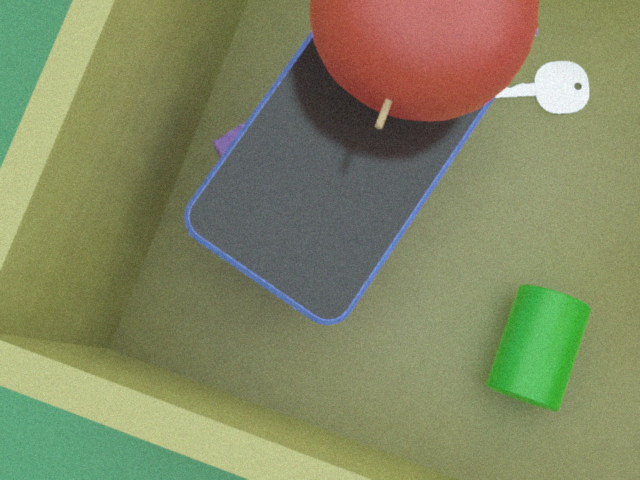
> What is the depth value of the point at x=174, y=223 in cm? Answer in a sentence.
It's roughly 42.4 cm from the lens.
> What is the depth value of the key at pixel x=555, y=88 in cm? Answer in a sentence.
It's roughly 43.2 cm from the lens.
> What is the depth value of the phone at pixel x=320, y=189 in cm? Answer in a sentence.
It's roughly 34.6 cm from the lens.
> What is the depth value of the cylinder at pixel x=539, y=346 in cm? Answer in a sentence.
It's roughly 38.5 cm from the lens.
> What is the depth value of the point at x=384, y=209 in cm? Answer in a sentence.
It's roughly 34.8 cm from the lens.
